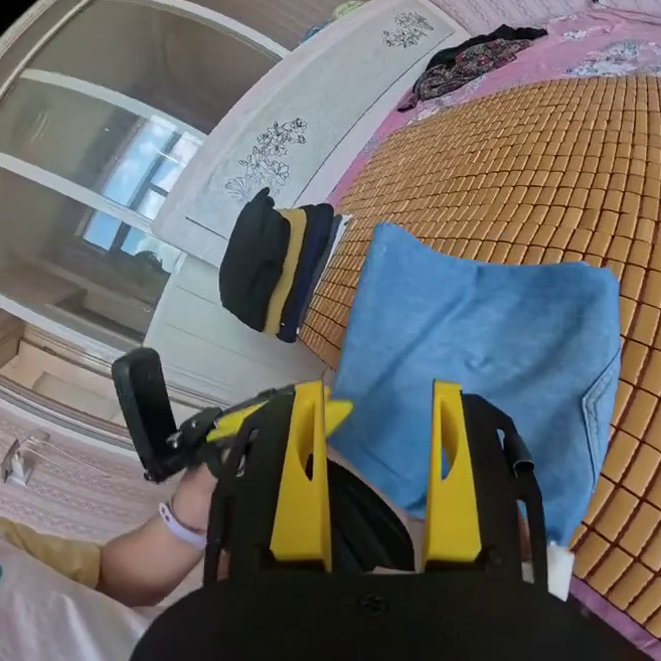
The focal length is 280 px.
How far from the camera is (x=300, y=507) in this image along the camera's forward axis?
0.063 meters

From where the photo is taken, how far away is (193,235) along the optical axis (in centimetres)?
124.4

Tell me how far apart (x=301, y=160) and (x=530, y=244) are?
122.4 centimetres

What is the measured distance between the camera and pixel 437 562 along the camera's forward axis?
46 mm

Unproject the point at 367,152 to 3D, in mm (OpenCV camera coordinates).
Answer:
(151, -894, 1282)

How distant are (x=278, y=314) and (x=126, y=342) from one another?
1.128 metres

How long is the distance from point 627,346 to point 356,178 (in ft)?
4.071

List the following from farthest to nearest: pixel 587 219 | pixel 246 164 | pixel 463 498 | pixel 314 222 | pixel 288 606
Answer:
1. pixel 246 164
2. pixel 314 222
3. pixel 587 219
4. pixel 463 498
5. pixel 288 606

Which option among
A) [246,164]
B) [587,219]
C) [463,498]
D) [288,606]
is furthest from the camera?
[246,164]

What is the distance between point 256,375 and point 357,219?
3.746 ft

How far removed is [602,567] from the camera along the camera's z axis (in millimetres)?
116

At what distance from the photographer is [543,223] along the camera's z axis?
1.178ft

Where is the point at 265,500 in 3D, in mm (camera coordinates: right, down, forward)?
(-19, 44, 66)

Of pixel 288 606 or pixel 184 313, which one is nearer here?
pixel 288 606

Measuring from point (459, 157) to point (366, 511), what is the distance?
0.838 meters

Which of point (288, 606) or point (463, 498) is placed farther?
point (463, 498)

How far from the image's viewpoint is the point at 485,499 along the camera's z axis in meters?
0.057

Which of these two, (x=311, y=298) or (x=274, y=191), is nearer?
(x=311, y=298)

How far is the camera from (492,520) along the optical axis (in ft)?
0.167

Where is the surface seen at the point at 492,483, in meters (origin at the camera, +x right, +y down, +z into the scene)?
(0.044, 0.041, 0.061)

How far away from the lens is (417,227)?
63.3 centimetres

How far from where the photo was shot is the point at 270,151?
1.218 meters

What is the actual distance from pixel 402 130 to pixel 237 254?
0.906m
